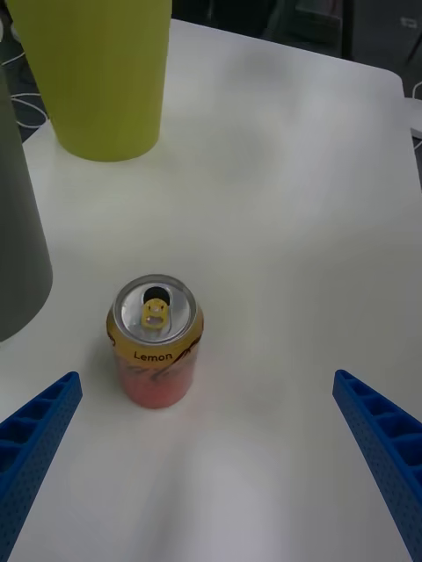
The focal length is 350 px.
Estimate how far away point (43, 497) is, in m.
0.26
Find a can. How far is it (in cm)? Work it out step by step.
Location: (154, 335)
Opposite edges: (114, 351), (202, 329)
Size in the image = √((202 - 114)² + (351 - 329)²) = 91 px
Physical size ≈ 5.9 cm
Depth = focal length · physical size / size in the image = 350 · 5.9 / 91 = 22.7 cm
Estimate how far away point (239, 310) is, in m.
0.38
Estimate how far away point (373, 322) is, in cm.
39.1
